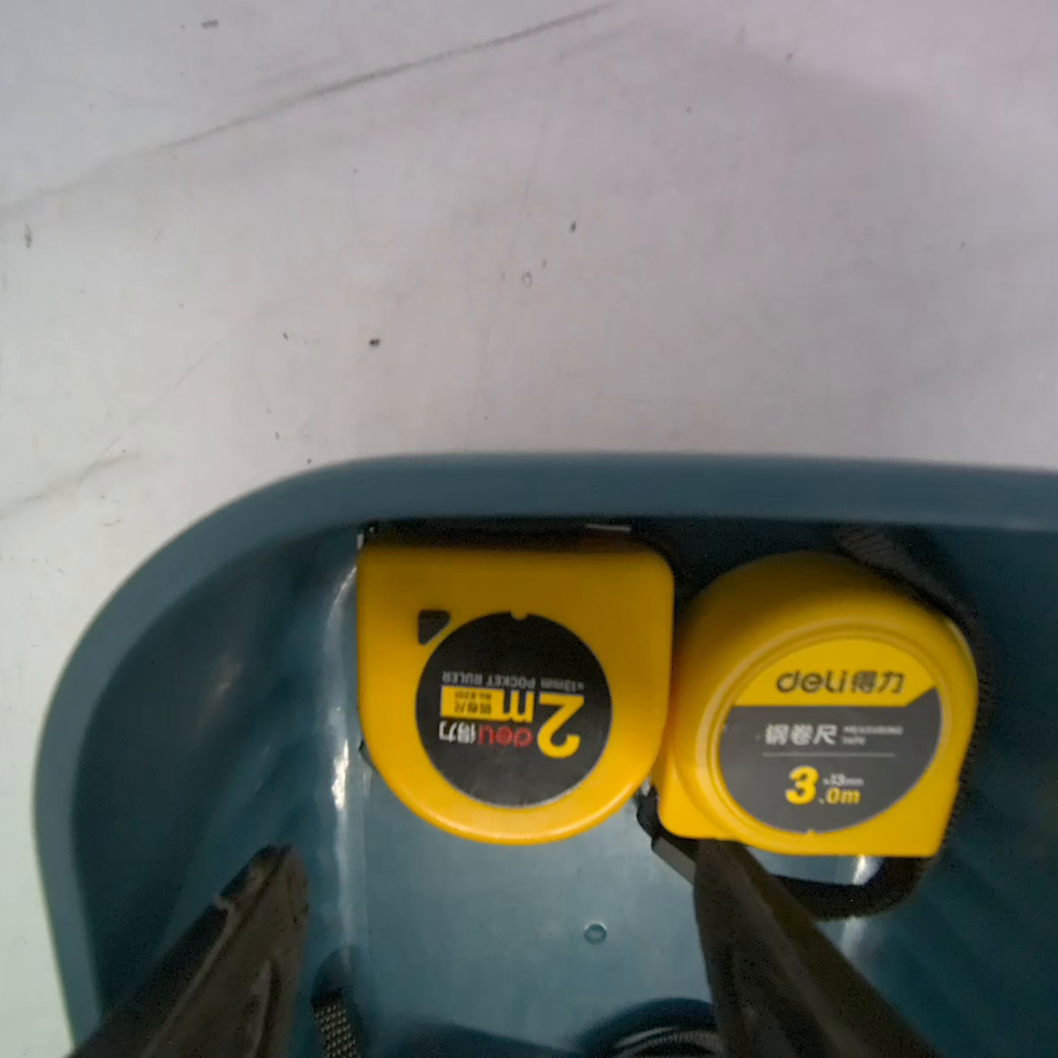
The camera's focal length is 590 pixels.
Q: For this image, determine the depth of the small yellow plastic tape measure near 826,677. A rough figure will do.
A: 103 millimeters
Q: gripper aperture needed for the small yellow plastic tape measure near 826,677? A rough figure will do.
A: 53 millimeters
